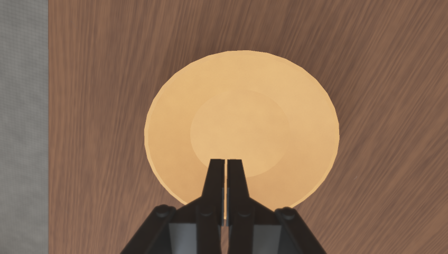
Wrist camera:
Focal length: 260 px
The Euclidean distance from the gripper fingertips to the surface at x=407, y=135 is 18.0 cm.
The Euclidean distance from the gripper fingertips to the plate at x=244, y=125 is 9.4 cm.
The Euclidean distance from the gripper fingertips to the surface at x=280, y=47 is 11.3 cm.
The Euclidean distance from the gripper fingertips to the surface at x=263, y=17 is 11.9 cm.
